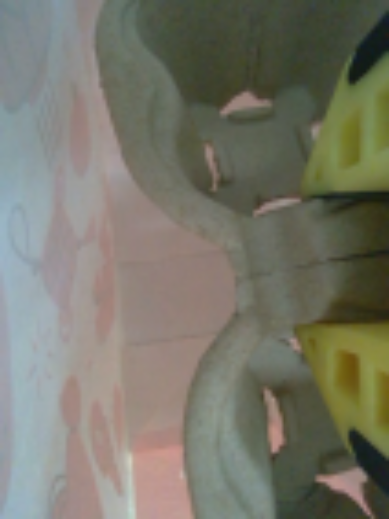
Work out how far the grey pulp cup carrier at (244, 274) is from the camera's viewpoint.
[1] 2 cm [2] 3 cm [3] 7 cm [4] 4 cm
[3]
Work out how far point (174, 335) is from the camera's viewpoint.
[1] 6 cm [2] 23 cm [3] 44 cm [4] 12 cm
[2]
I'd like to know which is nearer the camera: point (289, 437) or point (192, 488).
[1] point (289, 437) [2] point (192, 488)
[2]
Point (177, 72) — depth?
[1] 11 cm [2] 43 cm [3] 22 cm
[1]
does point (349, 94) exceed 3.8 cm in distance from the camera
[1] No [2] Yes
[2]
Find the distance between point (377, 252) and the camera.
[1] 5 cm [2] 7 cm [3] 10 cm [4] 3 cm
[2]
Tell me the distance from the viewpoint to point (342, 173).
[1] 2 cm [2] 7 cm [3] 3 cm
[2]
